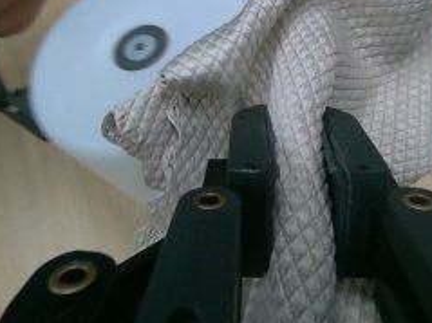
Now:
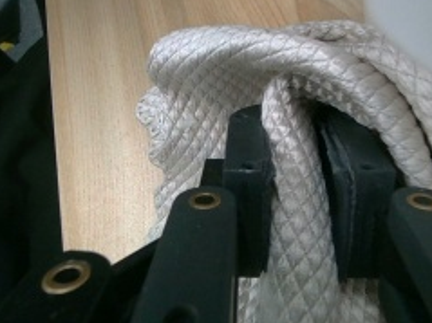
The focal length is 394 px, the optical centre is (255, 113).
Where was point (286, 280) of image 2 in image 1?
moved
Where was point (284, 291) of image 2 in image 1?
moved
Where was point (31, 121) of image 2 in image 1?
out of view
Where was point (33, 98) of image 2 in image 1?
out of view
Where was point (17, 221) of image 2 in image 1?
out of view
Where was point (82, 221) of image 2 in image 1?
out of view
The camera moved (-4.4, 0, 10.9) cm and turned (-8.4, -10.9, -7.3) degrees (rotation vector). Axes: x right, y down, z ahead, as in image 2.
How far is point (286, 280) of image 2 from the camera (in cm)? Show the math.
In image 1: it moved, so can't triangulate
Depth by eye: about 7.2 cm
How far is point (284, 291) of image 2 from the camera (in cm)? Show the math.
In image 1: it moved, so can't triangulate
Depth by eye: about 7.2 cm
